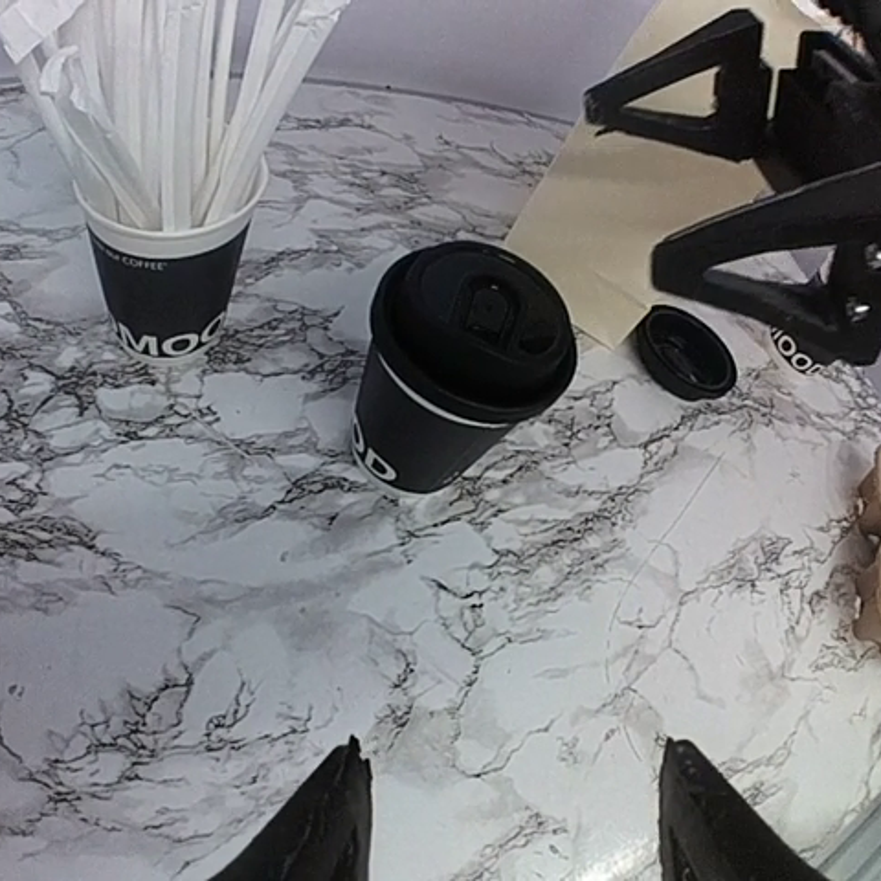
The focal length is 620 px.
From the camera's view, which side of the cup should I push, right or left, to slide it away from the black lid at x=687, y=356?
Right.
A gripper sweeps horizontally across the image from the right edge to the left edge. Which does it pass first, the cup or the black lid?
The black lid.
